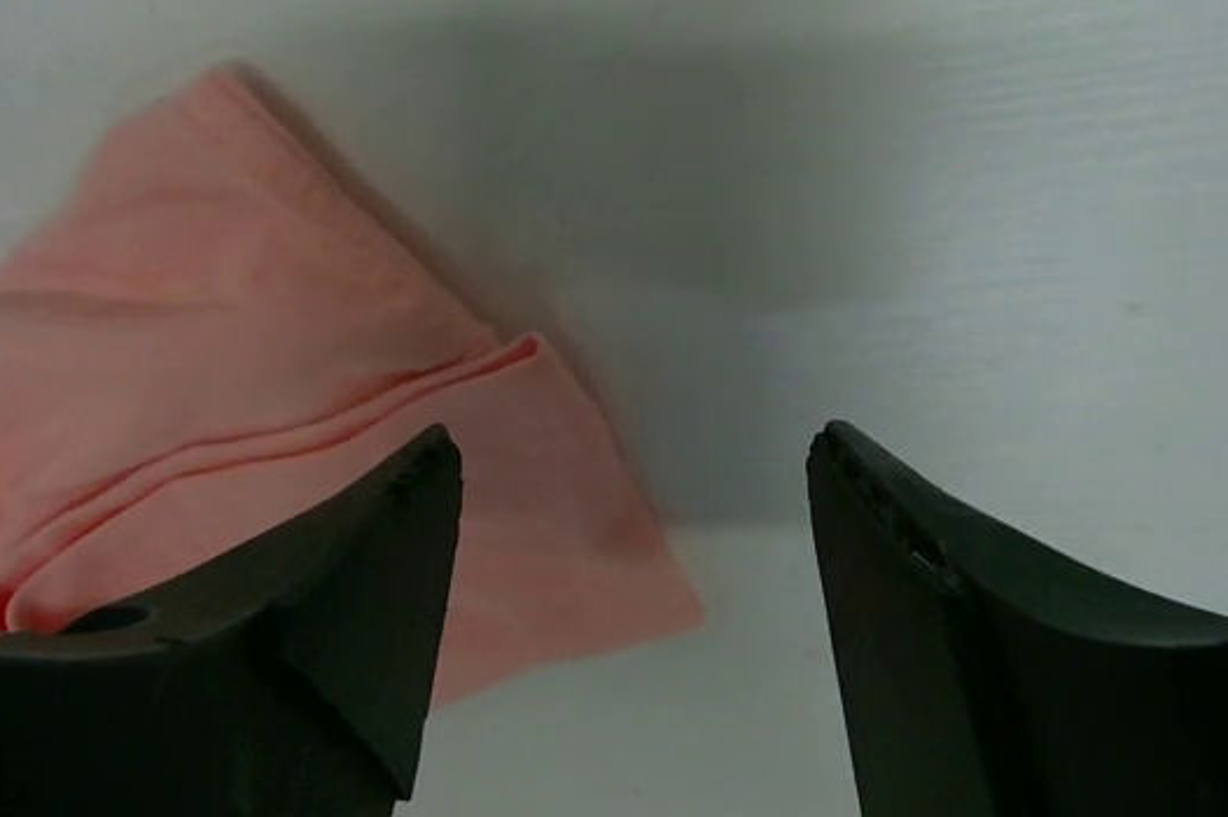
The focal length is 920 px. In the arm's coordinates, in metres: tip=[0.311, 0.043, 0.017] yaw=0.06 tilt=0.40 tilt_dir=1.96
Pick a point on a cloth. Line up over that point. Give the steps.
Cloth: pixel (213, 341)
Going straight down, the gripper lands at: (645, 350)
Gap right in the image: about -0.086 m
Gap up in the image: about -0.001 m
Image right, in the arm's axes = (cos(yaw), sin(yaw)) = (cos(0.06), sin(0.06)) = (0.998, 0.060)
Image up, in the arm's axes = (-sin(yaw), cos(yaw)) = (-0.060, 0.998)
Move = gap right * image right + gap up * image up = -0.086 * (0.998, 0.060) + (-0.001) * (-0.060, 0.998) = (-0.086, -0.006) m
Target = tip + move = (0.311, 0.043) + (-0.086, -0.006) = (0.225, 0.037) m
Length of the move = sqrt((-0.086)^2 + (-0.006)^2) = 0.086 m
Lined up already (within 0.02 m)? 0.086 >= 0.02, so no
